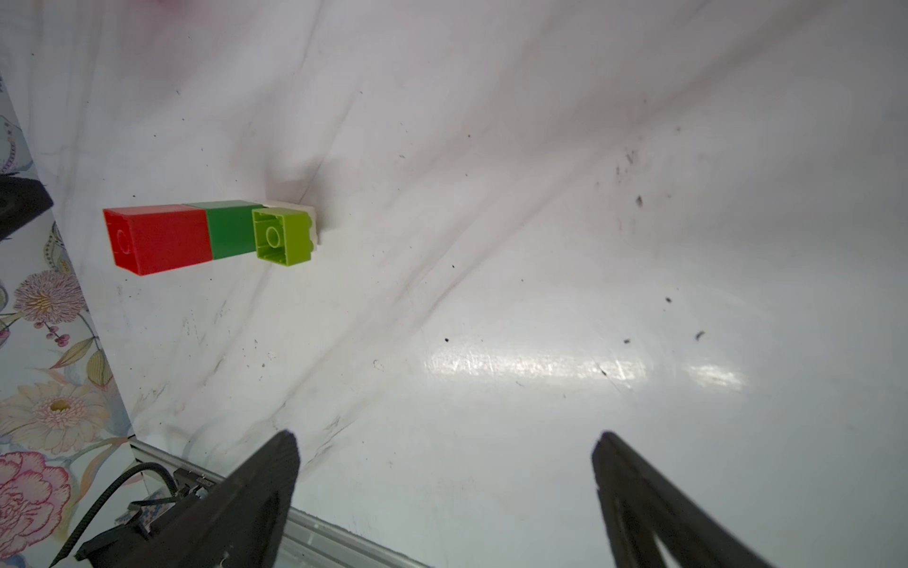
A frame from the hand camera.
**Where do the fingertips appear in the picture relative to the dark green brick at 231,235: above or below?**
below

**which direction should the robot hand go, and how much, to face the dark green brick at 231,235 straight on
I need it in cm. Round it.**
left 14, up 2

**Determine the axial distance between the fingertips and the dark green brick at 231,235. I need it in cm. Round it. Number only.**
14

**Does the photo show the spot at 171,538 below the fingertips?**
yes

